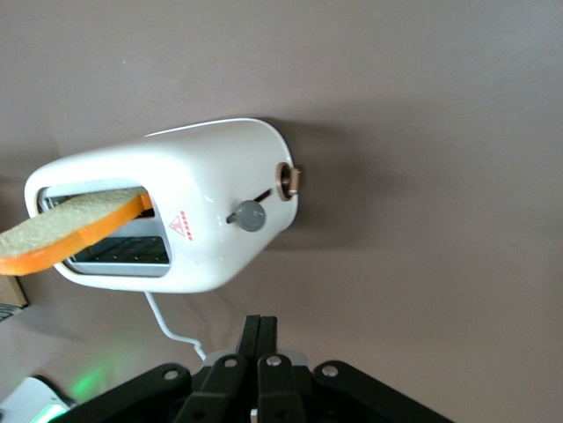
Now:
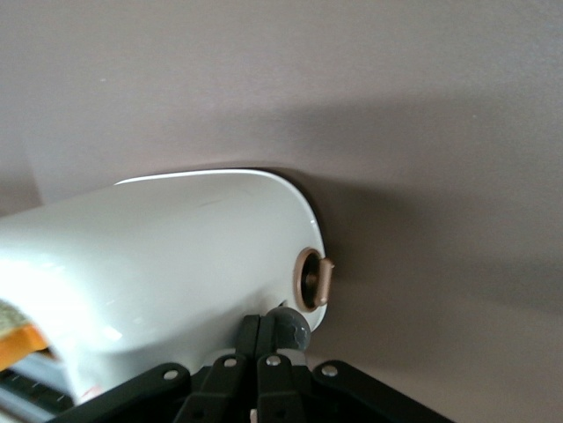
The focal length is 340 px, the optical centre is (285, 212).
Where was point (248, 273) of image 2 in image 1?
[250, 166]
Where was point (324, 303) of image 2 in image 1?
[295, 193]
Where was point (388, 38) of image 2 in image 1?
[323, 31]
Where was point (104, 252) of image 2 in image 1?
[177, 147]
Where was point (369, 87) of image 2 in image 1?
[314, 61]
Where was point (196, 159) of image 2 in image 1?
[200, 117]
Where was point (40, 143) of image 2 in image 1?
[65, 115]
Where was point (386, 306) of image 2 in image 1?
[334, 203]
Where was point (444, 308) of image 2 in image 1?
[368, 199]
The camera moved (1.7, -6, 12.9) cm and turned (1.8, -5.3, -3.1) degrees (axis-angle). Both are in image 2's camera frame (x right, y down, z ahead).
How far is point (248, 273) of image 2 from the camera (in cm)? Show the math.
In image 1: (250, 166)
Lens distortion: small
With the camera's turn undone = (250, 166) rotated by (-1.8, 5.3, 3.1) degrees = (284, 176)
Disparity in y = 176 - 273 = -97 px
Pixels from centre = 176 - 212 = -36 px
Depth = (focal length * move down - pixels from centre * move ahead) / disparity = (340 * (-6) - (-36) * 12.9) / (-97) = (-2040 - (-464.4)) / (-97) = -1575.6 / (-97) = 16.2 cm
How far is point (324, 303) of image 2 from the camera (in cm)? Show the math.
In image 1: (295, 193)
Lens distortion: small
With the camera's turn undone = (295, 193) rotated by (-1.8, 5.3, 3.1) degrees = (327, 205)
Disparity in y = 205 - 303 = -98 px
Pixels from centre = 205 - 212 = -7 px
Depth = (focal length * move down - pixels from centre * move ahead) / disparity = (340 * (-6) - (-7) * 12.9) / (-98) = (-2040 - (-90.3)) / (-98) = -1949.7 / (-98) = 19.9 cm
